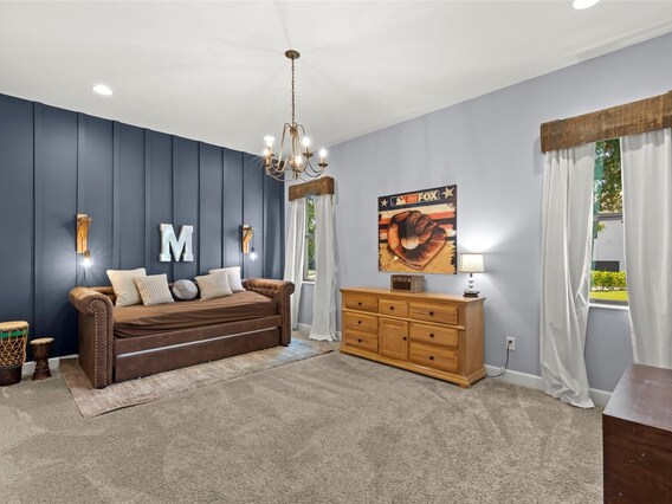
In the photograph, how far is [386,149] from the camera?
456 cm

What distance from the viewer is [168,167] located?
5.04m

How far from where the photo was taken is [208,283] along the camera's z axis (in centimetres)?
491

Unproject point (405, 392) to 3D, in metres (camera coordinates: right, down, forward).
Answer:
(0.63, 1.26, 3.11)

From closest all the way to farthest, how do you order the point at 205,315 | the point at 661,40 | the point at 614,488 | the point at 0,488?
the point at 614,488
the point at 0,488
the point at 661,40
the point at 205,315

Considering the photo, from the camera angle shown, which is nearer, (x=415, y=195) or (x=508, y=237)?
(x=508, y=237)

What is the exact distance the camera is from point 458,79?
3.35 metres

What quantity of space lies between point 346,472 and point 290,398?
114 centimetres

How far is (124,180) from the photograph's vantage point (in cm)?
465

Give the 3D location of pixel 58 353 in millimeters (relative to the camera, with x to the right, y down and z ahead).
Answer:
(-3148, 1151, 4090)

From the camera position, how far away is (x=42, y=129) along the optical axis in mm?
4033

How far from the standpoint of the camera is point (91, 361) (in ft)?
11.0

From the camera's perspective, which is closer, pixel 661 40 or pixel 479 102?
pixel 661 40

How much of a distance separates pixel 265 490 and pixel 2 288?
379cm

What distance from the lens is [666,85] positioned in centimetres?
256

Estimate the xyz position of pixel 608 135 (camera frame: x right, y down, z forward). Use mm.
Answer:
(2200, -939, 2725)

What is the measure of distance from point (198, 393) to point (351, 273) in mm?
2525

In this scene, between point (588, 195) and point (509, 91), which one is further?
point (509, 91)

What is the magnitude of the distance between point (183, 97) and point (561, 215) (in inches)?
156

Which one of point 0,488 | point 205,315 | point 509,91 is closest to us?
point 0,488

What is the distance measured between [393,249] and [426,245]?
487mm

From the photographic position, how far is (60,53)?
9.95 feet

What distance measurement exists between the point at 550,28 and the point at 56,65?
4.19 meters
